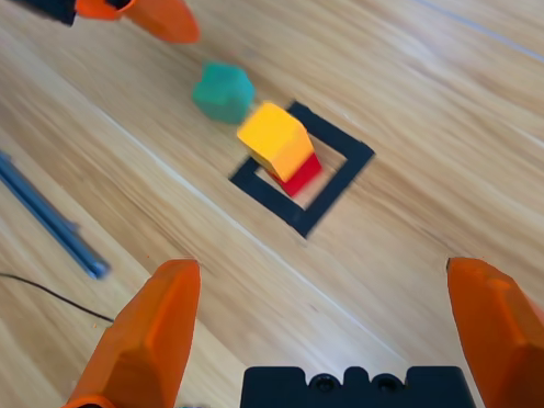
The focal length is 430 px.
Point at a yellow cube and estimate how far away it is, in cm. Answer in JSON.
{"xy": [276, 138], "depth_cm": 32.5}
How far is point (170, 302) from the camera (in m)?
0.115
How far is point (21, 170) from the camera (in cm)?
47.9
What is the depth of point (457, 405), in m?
0.076
